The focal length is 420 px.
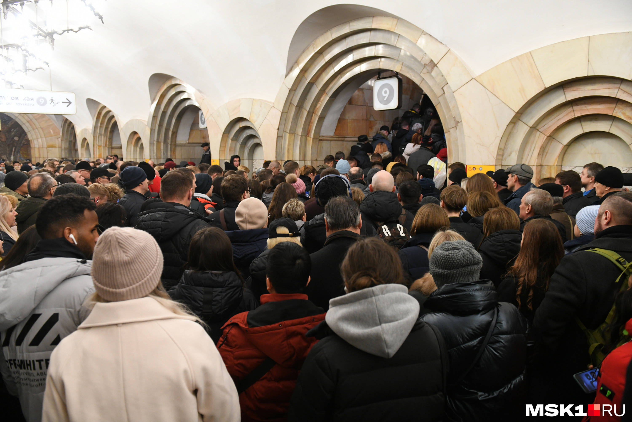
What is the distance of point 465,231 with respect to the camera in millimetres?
3111

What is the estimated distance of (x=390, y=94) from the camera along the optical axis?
8.37 meters

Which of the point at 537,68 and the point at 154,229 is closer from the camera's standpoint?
the point at 154,229

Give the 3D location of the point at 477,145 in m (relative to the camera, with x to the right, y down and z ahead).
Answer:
(2.42, -0.98, 6.36)

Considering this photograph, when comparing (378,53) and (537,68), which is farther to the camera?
(378,53)

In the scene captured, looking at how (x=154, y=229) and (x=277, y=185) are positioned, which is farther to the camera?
(x=277, y=185)

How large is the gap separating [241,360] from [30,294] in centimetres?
86

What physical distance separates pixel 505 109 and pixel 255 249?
15.5ft

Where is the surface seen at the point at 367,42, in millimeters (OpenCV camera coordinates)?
(956, -3142, 7914)

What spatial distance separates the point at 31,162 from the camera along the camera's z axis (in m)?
23.4

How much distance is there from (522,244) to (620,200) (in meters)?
0.52

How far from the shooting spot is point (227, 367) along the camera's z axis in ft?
5.88

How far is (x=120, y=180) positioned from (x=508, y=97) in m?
5.12

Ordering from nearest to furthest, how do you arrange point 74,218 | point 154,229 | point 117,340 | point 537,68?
point 117,340 < point 74,218 < point 154,229 < point 537,68

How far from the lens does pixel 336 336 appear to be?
1430 millimetres

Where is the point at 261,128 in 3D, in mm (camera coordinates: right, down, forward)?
(-1342, -2012, 10383)

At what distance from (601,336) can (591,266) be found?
1.14ft

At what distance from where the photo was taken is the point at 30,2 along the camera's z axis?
1043 cm

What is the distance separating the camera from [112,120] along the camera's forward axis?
18.8m

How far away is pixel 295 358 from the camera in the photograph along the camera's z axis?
1774 mm

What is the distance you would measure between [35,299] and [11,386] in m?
0.49

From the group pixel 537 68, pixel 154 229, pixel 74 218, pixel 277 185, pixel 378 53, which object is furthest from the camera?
pixel 378 53

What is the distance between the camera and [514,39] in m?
5.75
